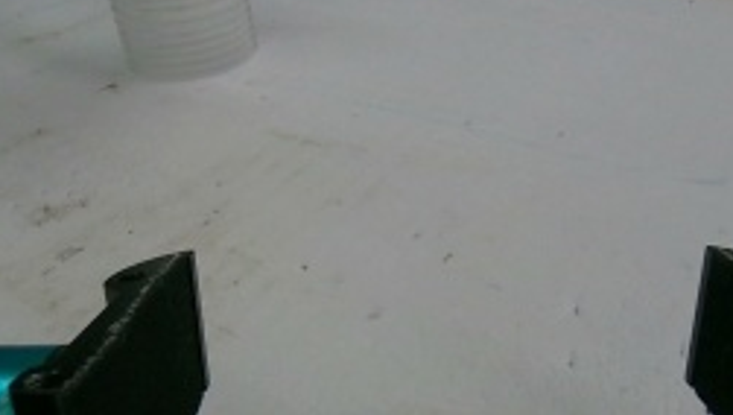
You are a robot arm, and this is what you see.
<question>How far from the camera would you say point (337, 381) is? (in cm)</question>
<answer>16.1</answer>
<question>Please identify which of point (10, 276) and point (509, 349) is nearest the camera.</question>
<answer>point (509, 349)</answer>
<question>distance camera point (10, 62)
(in cm)</question>
<answer>37.7</answer>
<question>Distance between point (10, 276) and point (600, 97) please
(in cm)</question>
<answer>23.8</answer>
<question>Please tell me the depth of point (410, 206) as seen from the camera. (in cm)</question>
<answer>22.2</answer>
<question>Find the distance between point (337, 381) and point (410, 206). (in cm)</question>
<answer>7.9</answer>
<question>Next, the distance between point (509, 349) and point (719, 100). (in cm)</question>
<answer>16.9</answer>
